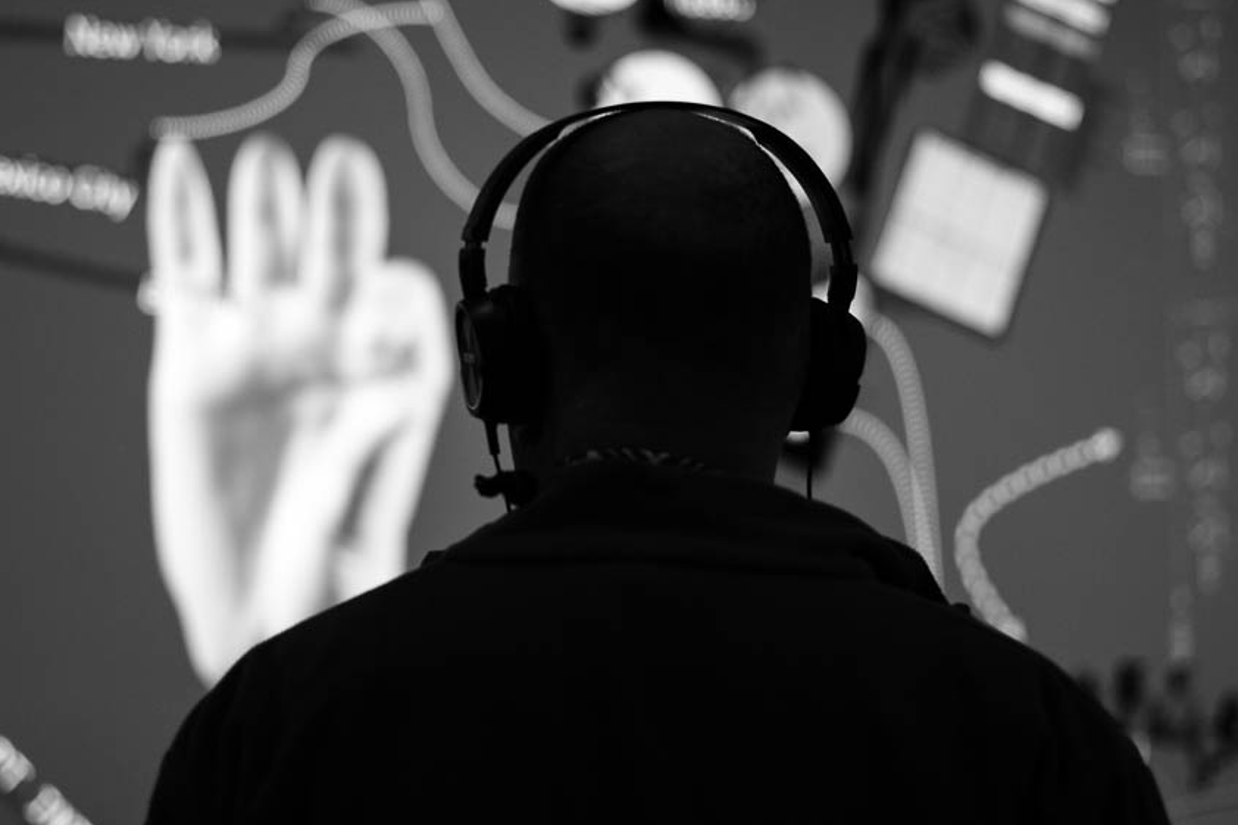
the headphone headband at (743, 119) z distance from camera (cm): 136
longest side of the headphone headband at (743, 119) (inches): 7
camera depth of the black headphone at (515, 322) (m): 1.32
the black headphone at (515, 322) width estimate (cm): 20
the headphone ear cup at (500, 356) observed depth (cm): 133
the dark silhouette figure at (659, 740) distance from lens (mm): 1200
